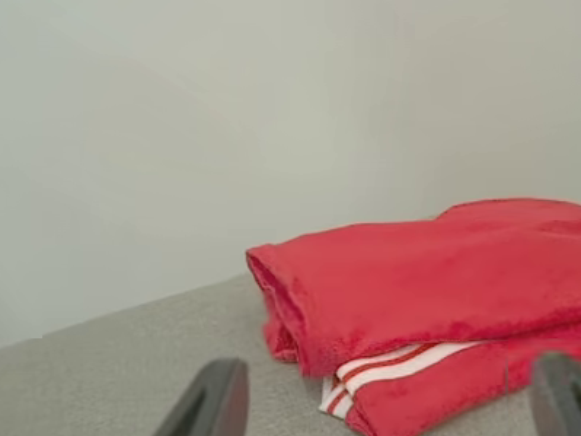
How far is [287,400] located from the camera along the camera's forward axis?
0.326 metres

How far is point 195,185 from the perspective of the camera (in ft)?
2.079

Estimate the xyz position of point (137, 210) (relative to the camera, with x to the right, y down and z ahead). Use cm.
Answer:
(-12.4, -0.4, 63.1)

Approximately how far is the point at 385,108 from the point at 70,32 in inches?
10.08

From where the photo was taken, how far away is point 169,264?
0.649 metres

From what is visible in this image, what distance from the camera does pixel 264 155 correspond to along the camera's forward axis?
25.10 inches

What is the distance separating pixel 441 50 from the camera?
0.639 meters

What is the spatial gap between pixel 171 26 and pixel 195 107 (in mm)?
63

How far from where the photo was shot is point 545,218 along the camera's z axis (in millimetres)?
394

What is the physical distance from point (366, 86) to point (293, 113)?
0.221ft

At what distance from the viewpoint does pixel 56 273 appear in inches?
24.92

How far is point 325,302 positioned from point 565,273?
12.1 cm

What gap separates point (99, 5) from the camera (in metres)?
0.584

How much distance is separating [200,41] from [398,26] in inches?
6.52

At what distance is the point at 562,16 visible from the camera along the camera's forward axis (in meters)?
0.650

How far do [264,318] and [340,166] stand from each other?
26.5cm

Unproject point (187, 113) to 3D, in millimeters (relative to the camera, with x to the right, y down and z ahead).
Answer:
(-81, -83, 616)

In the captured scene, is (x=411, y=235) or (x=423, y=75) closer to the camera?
(x=411, y=235)

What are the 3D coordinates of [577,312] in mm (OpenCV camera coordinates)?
(133, 43, 316)

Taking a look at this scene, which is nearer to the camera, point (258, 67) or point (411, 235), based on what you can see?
point (411, 235)
